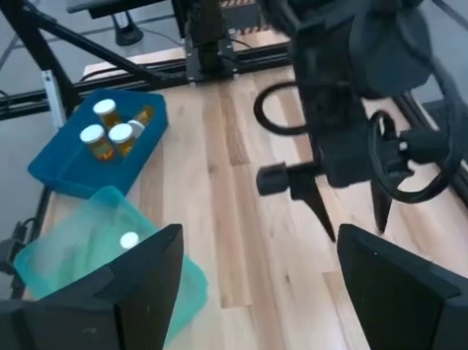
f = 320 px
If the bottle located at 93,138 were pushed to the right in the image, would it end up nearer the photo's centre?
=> Yes.
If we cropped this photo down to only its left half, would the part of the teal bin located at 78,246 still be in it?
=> Yes.
